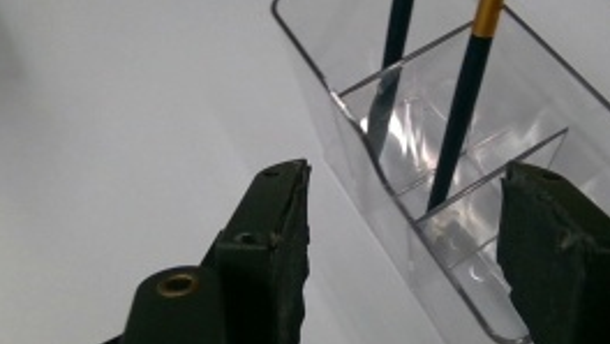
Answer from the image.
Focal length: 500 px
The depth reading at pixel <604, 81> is 24.7 centimeters.
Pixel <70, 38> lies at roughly 32.6 centimeters from the camera.
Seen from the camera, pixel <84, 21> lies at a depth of 33.1 centimeters.
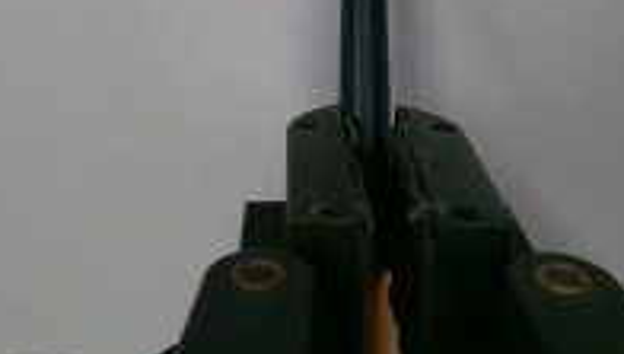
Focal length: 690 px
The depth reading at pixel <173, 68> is 13.1 centimeters.
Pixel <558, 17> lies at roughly 12.7 centimeters from the camera.
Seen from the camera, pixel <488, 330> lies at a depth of 7.6 centimeters.
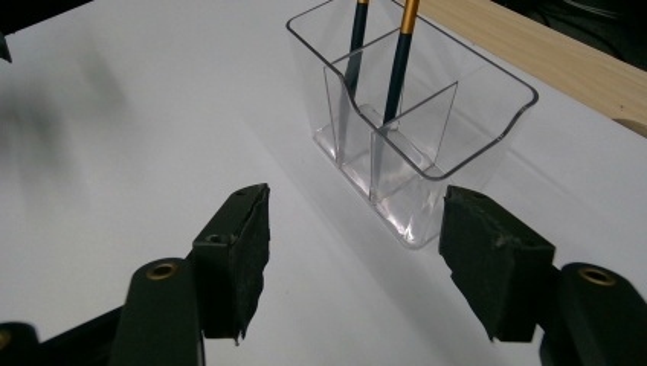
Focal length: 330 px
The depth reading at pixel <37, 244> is 25.6 centimeters.
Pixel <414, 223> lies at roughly 19.2 centimeters from the camera.
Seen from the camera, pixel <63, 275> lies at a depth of 23.9 centimeters.
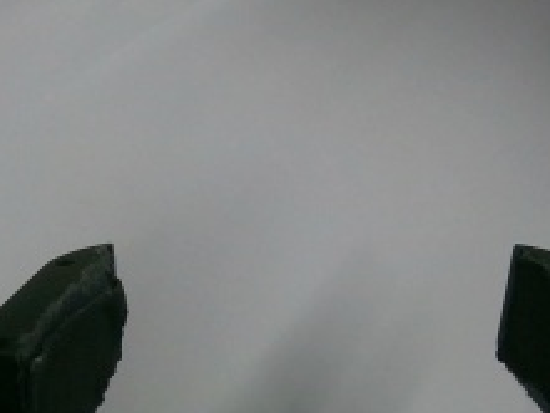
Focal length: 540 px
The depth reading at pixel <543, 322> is 8.7 centimeters.
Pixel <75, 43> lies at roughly 25.6 centimeters from the camera.
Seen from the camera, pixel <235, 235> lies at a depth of 20.4 centimeters.
